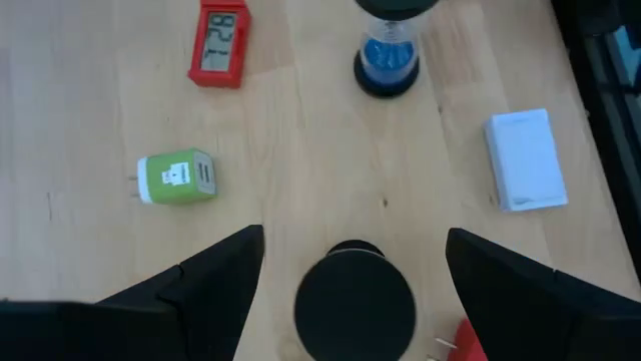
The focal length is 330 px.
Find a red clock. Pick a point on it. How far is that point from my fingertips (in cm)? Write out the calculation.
Where the fingertips would meet: at (353, 240), depth ≈ 11.0 cm
Red clock: at (225, 18), depth ≈ 23.8 cm
Forward = object depth - fingertip depth = 23.8 - 11.0 = 12.8 cm
Right of the fingertips ≈ -8.2 cm
Down from the fingertips ≈ -14.1 cm
Straight-line distance = √(forward² + right² + down²) = √(12.8² + (-8.2)² + (-14.1)²) = 20.7 cm
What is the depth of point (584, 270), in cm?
20.4
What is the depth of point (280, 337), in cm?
21.7
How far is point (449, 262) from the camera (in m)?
0.10
